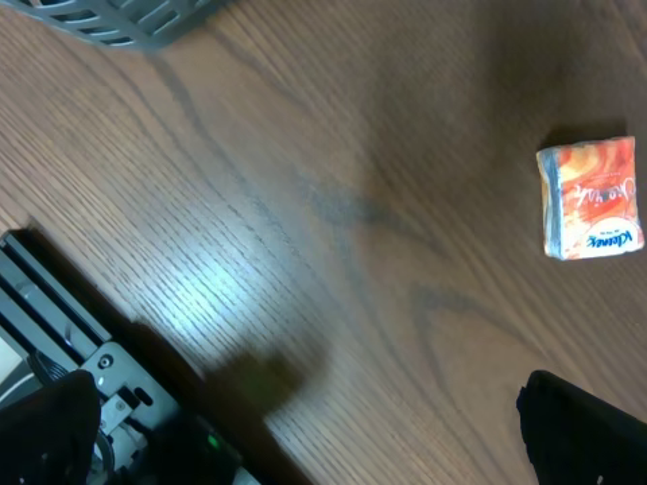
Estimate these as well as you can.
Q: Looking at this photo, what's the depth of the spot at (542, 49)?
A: ~304 millimetres
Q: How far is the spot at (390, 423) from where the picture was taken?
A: ~323 millimetres
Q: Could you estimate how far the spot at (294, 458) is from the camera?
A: ~325 millimetres
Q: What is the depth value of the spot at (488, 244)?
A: ~313 millimetres
